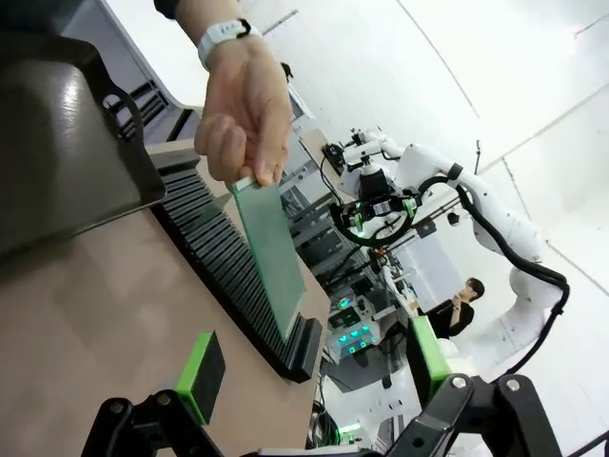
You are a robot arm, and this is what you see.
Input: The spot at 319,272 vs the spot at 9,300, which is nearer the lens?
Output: spot at 9,300
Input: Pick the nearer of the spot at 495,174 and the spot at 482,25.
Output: spot at 482,25
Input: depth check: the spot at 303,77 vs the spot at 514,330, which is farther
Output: spot at 303,77
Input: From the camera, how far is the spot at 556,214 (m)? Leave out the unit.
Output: 3.84
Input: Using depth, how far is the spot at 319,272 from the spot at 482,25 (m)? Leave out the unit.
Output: 3.38
